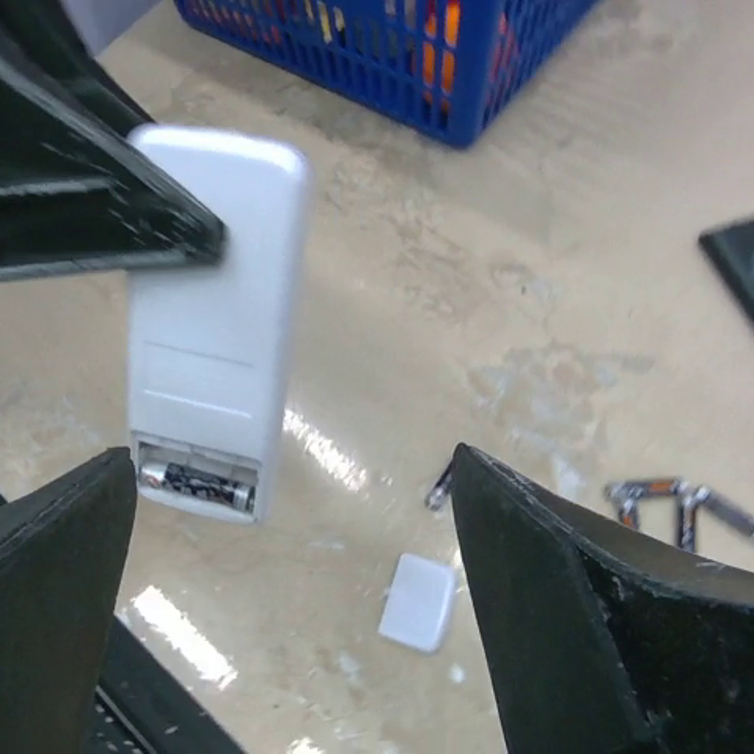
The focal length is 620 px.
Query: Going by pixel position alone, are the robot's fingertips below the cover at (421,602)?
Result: No.
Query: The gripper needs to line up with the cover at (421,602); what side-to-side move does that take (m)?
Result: 0.073 m right.
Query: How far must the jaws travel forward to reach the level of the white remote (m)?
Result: 0.054 m.
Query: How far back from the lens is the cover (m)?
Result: 0.353 m.
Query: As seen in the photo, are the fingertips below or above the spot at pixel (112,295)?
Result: Below.
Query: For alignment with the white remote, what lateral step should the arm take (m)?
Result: 0.024 m left.
